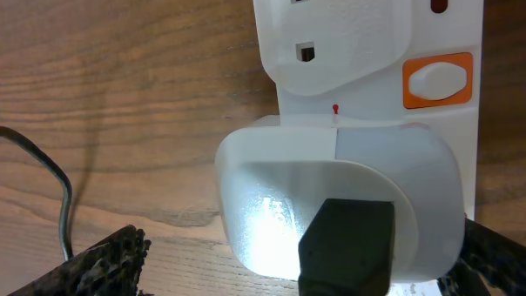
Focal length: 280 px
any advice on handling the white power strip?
keep it dry and don't poke anything metal into its holes.

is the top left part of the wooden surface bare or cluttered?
it's bare, with just the wood showing.

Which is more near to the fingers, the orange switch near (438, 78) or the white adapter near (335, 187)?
the white adapter

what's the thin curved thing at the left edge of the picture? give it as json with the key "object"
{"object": "dark cable"}

